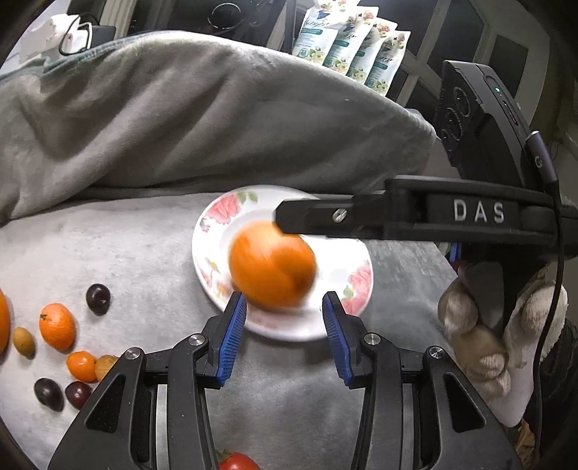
So how far away from us is the spot at pixel (385, 356) in this picture? Round it. Answer: roughly 6 cm
Please tell me the depth of the spot at pixel (280, 348) as seen from the camera. Round it. Answer: roughly 16 cm
How far is the spot at pixel (283, 290) from where the picture was taken? Round it. Answer: roughly 13 cm
Give the depth of the spot at pixel (260, 255) relative to the camera. Round it. Answer: roughly 13 cm
Does the gap between the lens and the spot at pixel (154, 266) exceed 8 cm? Reply YES or NO. Answer: YES
What depth would a depth sensor at the camera report for the spot at pixel (266, 405)? Round it. Answer: roughly 13 cm
Now find how far the spot at pixel (385, 356) is from the spot at pixel (154, 266). Round it. Answer: roughly 19 cm
the depth at the spot at pixel (203, 267)? Round it. Answer: roughly 16 cm
